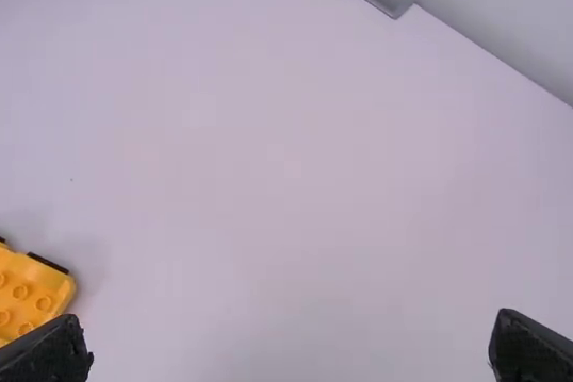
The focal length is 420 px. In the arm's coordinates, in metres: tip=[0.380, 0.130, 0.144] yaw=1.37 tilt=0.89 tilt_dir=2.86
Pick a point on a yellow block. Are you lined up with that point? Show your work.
Yellow block: at (1, 294)
Spot straight below the gripper: (263, 359)
Gap right in the picture ≈ -0.155 m
Gap up in the picture ≈ 0.035 m
Picture right, in the arm's axes = (cos(yaw), sin(yaw)) = (cos(1.37), sin(1.37)) = (0.199, 0.980)
Picture up, in the arm's axes = (-sin(yaw), cos(yaw)) = (-0.980, 0.199)
Move = gap right × picture right + gap up × picture up = -0.155 × (0.199, 0.980) + 0.035 × (-0.980, 0.199) = (-0.065, -0.145) m
New position = tip + move = (0.380, 0.130) + (-0.065, -0.145) = (0.315, -0.015) m
Distance to move = √((-0.065)² + (-0.145)²) = 0.159 m
Lined up (within 0.02 m)? 0.159 ≥ 0.02, so no
